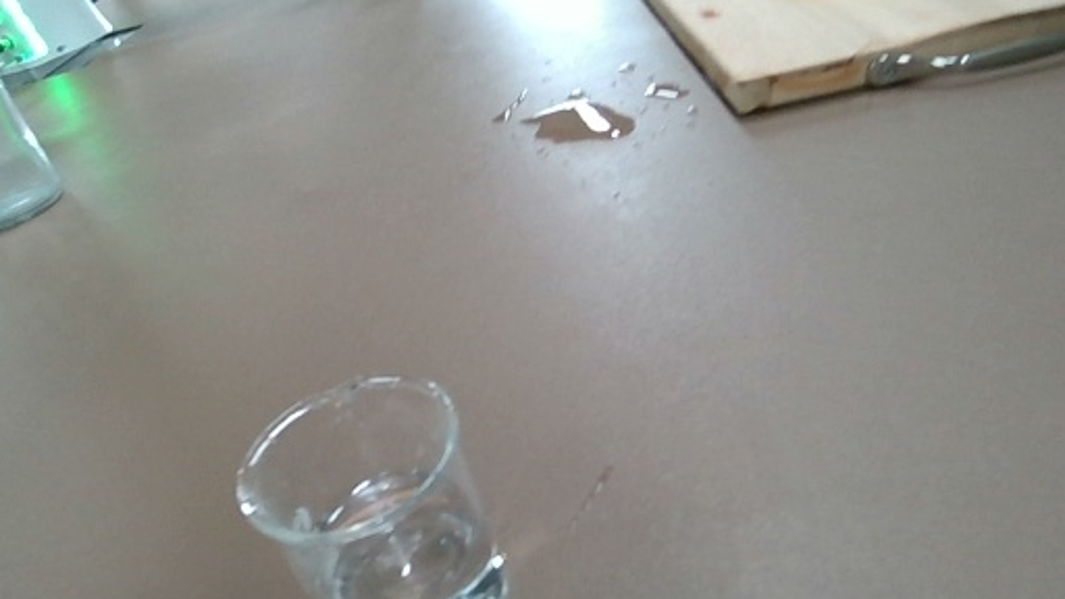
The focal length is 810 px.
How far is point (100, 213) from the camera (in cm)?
52.1
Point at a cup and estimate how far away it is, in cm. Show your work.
Location: (381, 535)
Opposite edges: (310, 592), (469, 476)
Size in pixels = sqrt((469 - 310)^2 + (592 - 476)^2) = 197 px
Real size ≈ 4.2 cm
Depth = focal length * real size / size in pixels = 810 * 4.2 / 197 = 17.3 cm
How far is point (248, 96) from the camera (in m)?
0.661
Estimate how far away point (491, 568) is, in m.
0.191
